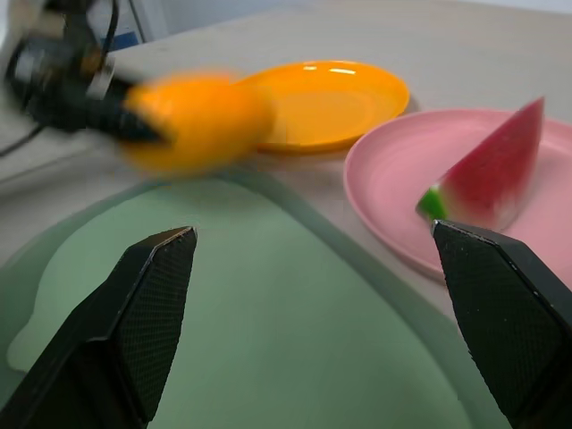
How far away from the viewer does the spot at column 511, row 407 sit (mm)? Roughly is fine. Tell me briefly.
About 68 mm.

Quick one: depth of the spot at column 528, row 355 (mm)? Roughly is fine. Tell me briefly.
Somewhere near 64 mm.

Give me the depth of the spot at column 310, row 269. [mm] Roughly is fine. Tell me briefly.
It's about 217 mm away.

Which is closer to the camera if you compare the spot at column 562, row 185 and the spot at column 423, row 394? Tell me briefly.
Should be the spot at column 423, row 394.

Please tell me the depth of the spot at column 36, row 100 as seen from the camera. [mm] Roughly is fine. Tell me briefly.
Maybe 217 mm.

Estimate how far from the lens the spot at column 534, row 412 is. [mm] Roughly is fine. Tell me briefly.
I'd estimate 63 mm.

